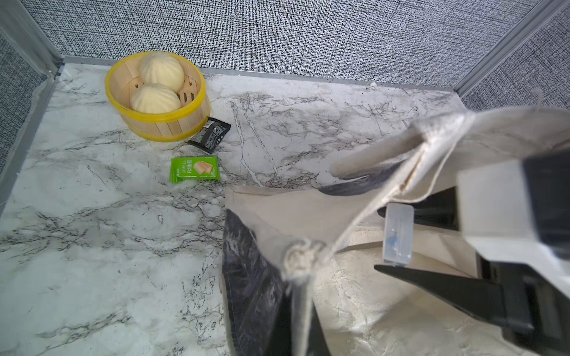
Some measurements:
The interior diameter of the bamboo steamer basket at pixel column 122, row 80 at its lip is 14.6 centimeters.
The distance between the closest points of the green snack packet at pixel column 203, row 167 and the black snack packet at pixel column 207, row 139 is 1.3 centimeters.
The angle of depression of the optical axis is 61°.
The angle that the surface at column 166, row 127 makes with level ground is 87°.
